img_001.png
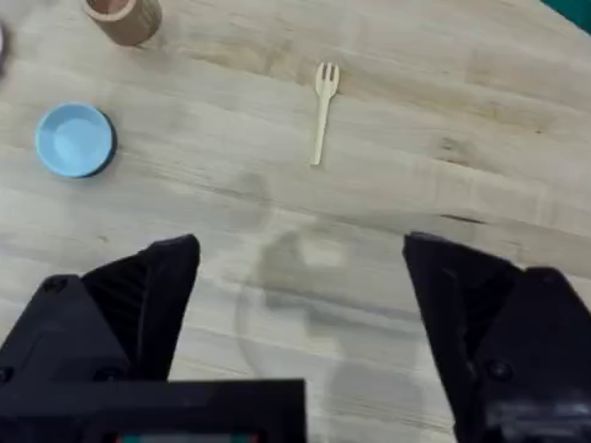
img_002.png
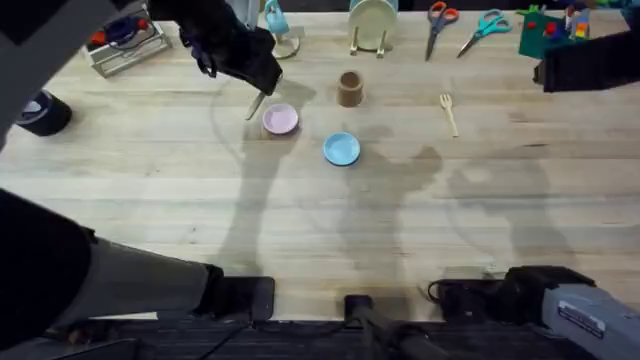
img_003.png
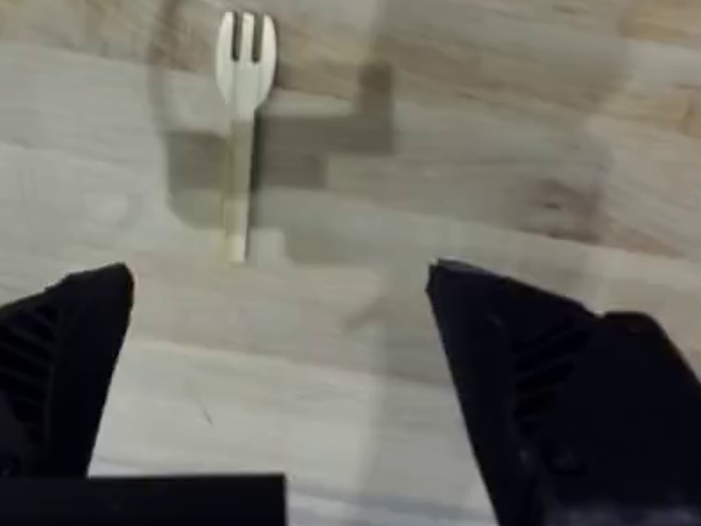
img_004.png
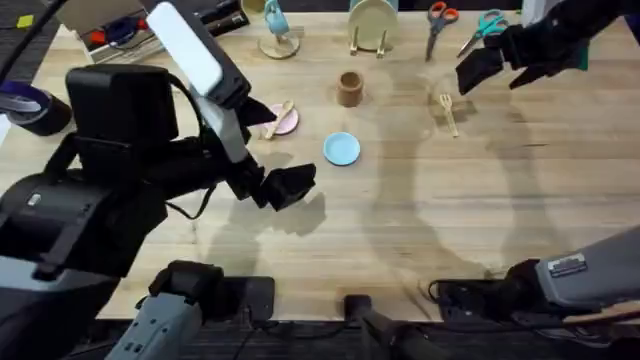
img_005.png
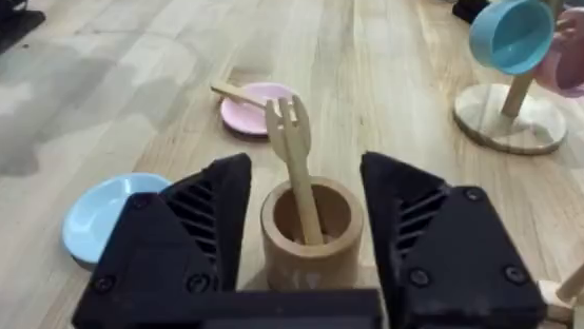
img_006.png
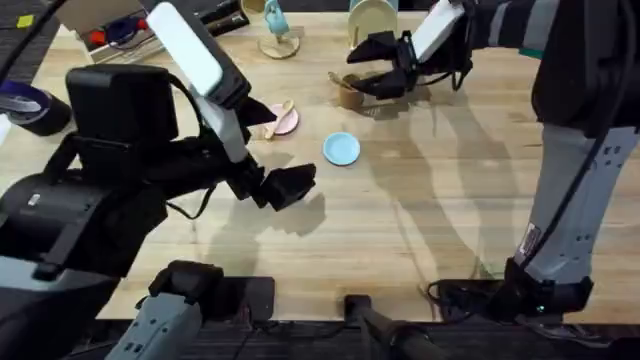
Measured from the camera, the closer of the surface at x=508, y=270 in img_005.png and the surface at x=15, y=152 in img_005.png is the surface at x=508, y=270 in img_005.png.
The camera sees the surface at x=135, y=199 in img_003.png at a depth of 29.5 centimeters.
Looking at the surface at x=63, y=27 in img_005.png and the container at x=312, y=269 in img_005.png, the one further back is the surface at x=63, y=27 in img_005.png.
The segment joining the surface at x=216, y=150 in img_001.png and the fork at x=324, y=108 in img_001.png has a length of 12.6 centimeters.
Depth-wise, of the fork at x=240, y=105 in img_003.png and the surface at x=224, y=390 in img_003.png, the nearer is the fork at x=240, y=105 in img_003.png.
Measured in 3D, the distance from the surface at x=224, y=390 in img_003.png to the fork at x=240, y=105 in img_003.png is 15.4 centimeters.
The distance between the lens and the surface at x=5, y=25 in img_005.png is 49.8 centimeters.
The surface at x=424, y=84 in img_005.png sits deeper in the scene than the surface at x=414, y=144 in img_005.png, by 6.9 centimeters.
